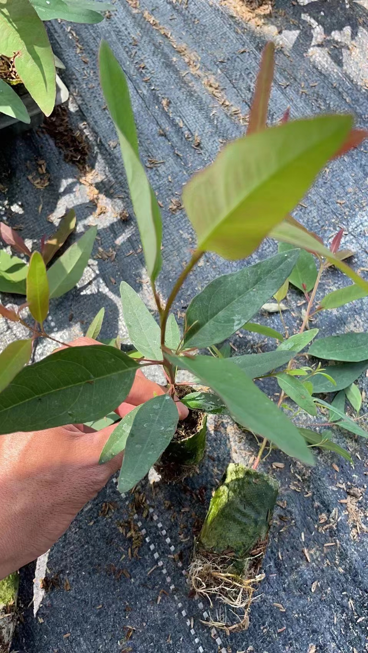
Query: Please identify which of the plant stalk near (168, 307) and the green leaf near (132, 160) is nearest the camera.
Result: the green leaf
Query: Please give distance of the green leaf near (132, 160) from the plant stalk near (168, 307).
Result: 3.2 inches
